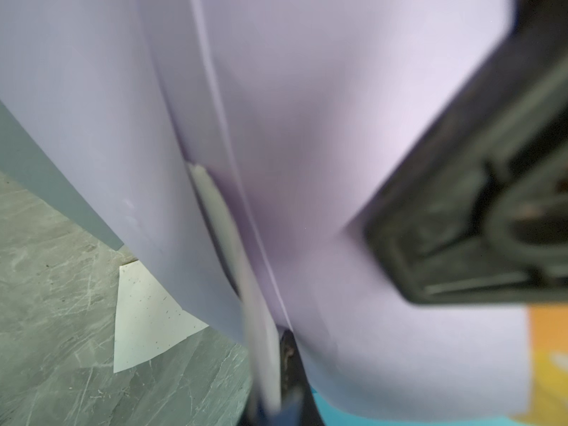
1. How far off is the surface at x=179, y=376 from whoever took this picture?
0.343 m
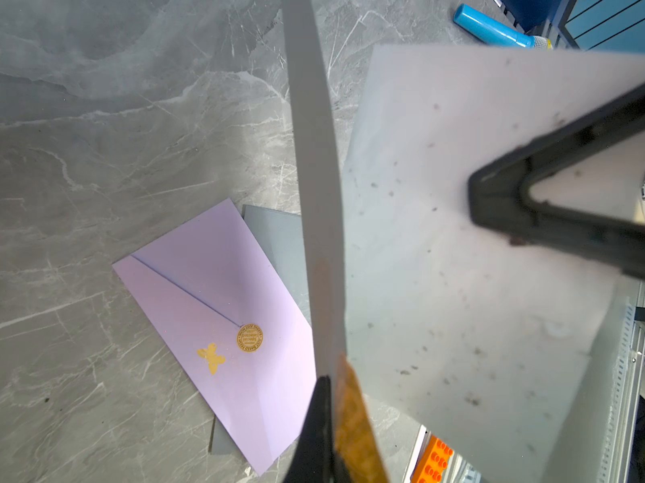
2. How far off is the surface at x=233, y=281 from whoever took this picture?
0.262 m
